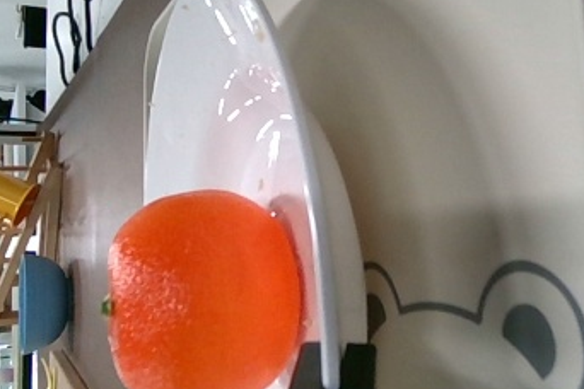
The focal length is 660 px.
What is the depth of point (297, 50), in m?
0.259
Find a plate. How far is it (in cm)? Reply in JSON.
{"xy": [231, 125], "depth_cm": 26.5}
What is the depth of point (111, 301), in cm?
20.1
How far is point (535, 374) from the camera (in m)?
0.146
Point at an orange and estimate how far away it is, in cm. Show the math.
Pixel: (204, 302)
Edges: (109, 314), (299, 284)
Apparent size = sqrt((299 - 109)^2 + (314 - 284)^2) = 192 px
Physical size: about 5.7 cm
Distance from the camera = focal length * physical size / apparent size = 660 * 5.7 / 192 = 19.6 cm
